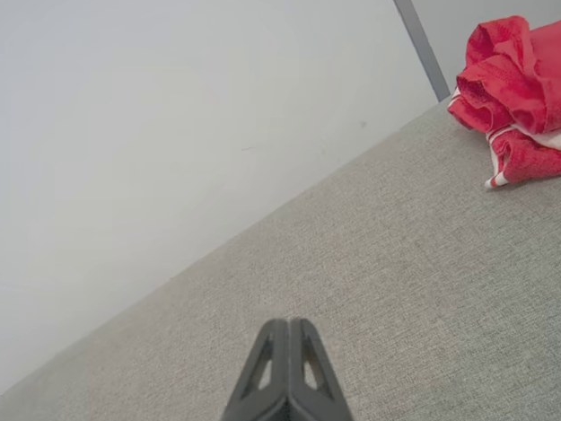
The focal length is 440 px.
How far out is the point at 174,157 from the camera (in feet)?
1.998

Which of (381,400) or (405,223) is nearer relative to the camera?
(381,400)

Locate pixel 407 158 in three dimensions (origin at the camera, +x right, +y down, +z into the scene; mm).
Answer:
(100, -41, 356)

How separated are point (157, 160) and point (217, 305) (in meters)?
0.317

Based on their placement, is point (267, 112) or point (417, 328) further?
point (267, 112)

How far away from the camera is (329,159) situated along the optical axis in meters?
0.634

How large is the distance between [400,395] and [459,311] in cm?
5.1

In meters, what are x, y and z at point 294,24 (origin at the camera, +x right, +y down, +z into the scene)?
(0.018, -0.224, 0.559)

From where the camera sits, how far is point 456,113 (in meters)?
0.327

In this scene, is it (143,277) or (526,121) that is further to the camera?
(143,277)

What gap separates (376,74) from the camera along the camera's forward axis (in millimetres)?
593

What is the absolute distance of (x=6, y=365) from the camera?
0.704 metres

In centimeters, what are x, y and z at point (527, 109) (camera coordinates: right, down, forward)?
(14.2, -5.8, 26.0)

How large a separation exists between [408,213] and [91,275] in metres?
0.530

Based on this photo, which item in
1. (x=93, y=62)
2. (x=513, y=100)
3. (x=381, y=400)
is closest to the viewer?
(x=381, y=400)

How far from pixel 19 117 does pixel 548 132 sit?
1.876 ft

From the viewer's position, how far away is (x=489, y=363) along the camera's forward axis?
187 millimetres

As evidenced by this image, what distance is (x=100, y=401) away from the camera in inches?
13.53

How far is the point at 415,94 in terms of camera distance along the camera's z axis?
610 mm

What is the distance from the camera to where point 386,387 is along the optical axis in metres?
0.206

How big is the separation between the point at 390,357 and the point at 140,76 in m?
0.477

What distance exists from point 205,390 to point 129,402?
3.07 inches

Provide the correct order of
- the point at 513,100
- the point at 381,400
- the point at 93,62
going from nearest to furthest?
the point at 381,400 < the point at 513,100 < the point at 93,62
